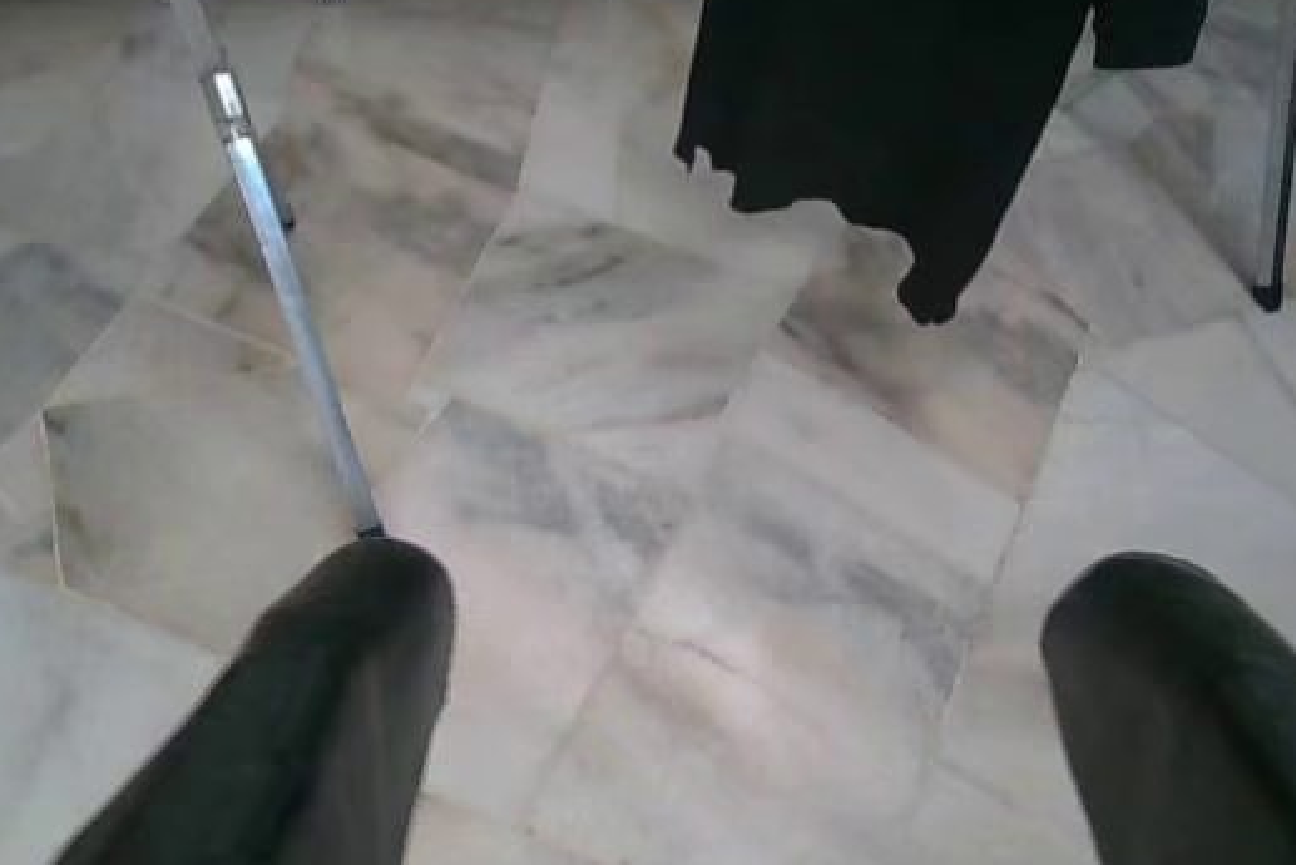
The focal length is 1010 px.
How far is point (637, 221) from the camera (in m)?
1.07
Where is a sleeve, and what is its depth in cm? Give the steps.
Location: (1154, 1)
Edge pixels: (1096, 16), (1204, 16)
Span in pixels = 1204 - 1096 = 108 px
True span: about 6.9 cm
Depth = focal length * true span / span in pixels = 1010 * 6.9 / 108 = 64.5 cm
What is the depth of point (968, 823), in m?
0.77
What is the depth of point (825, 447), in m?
0.93
